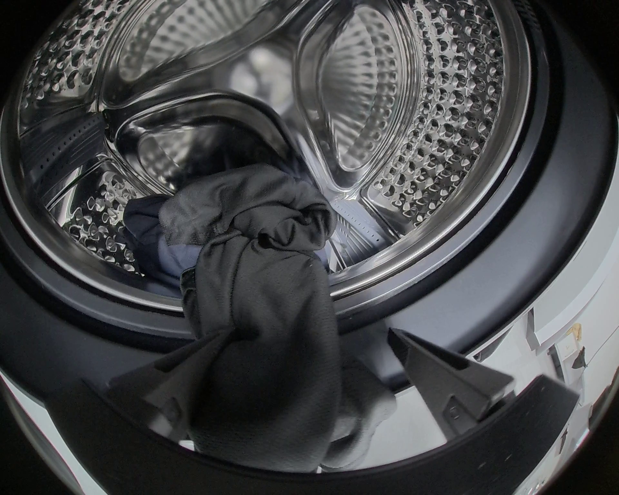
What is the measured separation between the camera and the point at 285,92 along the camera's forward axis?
16.6cm

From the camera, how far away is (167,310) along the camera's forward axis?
0.251 ft

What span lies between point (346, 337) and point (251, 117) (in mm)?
272

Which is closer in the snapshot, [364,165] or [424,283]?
[424,283]

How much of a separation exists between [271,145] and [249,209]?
0.18m

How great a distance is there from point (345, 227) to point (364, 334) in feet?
0.65

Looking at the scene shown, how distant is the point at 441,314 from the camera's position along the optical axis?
0.276ft

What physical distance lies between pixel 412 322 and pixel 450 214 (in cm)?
9.0

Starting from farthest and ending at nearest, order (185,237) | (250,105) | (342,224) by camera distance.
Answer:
(342,224) > (250,105) > (185,237)

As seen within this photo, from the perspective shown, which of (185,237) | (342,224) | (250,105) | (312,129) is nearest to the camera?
(185,237)

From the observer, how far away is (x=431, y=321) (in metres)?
0.09

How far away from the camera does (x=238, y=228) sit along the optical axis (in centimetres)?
12.2

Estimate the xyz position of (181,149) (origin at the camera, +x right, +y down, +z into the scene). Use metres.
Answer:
(-0.213, -0.163, 0.213)

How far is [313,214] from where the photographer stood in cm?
13.8

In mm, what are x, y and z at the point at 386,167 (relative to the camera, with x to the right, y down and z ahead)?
(150, -154, 290)

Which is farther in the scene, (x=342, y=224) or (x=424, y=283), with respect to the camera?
(x=342, y=224)

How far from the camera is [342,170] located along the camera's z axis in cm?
29.0

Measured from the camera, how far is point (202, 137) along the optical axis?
210 mm

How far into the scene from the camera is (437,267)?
0.327 ft

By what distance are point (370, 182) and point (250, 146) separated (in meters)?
0.23

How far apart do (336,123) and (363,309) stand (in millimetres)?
254

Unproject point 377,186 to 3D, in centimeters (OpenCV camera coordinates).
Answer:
(13.8, -12.2, 31.3)

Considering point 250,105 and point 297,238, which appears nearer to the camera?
point 297,238
